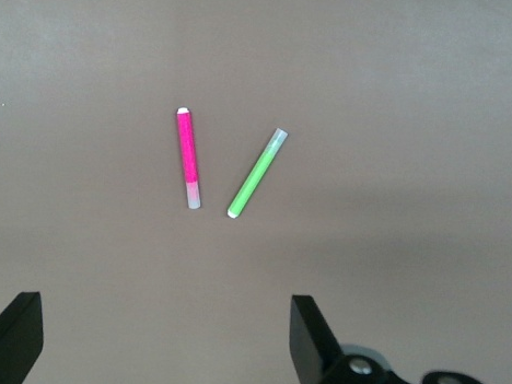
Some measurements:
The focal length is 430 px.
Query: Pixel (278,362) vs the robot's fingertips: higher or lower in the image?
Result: Lower
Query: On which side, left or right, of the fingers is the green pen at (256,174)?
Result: Right
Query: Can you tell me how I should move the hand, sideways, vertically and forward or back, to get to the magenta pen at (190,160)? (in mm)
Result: Right by 5 mm, up by 4 mm and forward by 390 mm
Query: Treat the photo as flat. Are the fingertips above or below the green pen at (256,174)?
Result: Below
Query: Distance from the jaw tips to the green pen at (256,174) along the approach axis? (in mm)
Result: Approximately 391 mm
